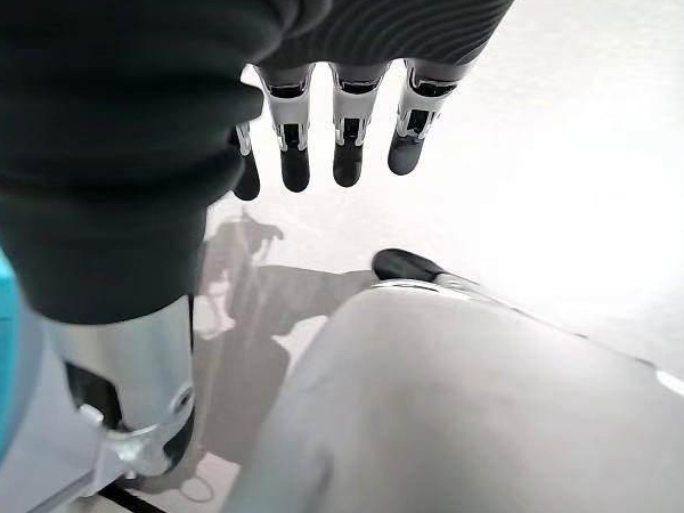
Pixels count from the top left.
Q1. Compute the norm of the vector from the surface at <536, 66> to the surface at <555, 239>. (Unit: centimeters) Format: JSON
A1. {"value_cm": 28.3}

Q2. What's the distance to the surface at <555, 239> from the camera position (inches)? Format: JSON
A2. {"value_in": 23.1}

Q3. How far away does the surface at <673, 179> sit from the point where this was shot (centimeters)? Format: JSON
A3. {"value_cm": 54.3}

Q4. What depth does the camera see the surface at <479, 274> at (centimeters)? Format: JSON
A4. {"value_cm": 61.5}

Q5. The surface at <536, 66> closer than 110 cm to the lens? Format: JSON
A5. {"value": true}

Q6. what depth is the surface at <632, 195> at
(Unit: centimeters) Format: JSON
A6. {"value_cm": 55.8}

